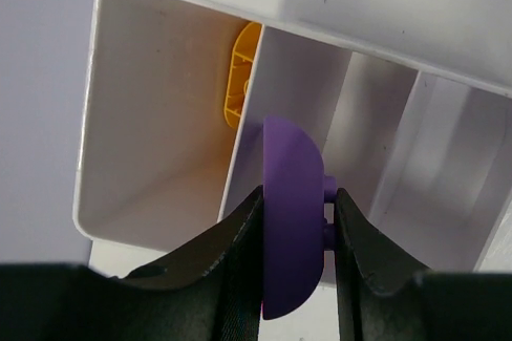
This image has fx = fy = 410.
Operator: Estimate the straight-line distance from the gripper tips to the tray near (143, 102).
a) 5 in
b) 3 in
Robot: b) 3 in
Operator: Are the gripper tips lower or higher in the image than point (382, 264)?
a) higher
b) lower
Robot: a) higher
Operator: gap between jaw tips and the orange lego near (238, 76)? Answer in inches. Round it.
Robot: 3 in
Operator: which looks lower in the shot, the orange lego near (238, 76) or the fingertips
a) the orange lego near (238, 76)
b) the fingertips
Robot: b) the fingertips
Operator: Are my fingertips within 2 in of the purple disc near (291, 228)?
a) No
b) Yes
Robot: b) Yes
